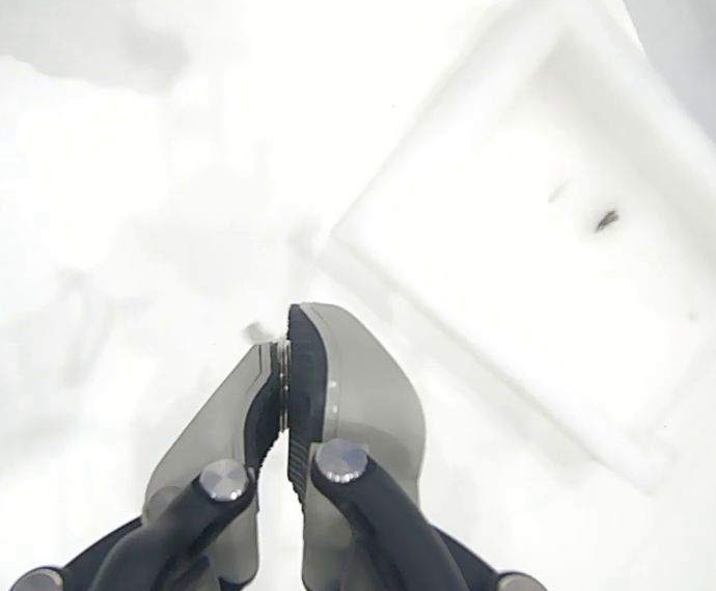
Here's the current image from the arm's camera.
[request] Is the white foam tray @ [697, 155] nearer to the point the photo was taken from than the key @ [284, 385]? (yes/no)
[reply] no
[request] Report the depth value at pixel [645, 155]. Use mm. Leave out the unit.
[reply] 290
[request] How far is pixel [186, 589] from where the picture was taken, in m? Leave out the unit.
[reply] 0.068
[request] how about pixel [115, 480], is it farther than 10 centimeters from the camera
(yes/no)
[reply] yes
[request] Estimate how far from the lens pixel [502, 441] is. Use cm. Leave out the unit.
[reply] 33.7
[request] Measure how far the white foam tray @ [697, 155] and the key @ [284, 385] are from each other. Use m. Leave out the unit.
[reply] 0.276
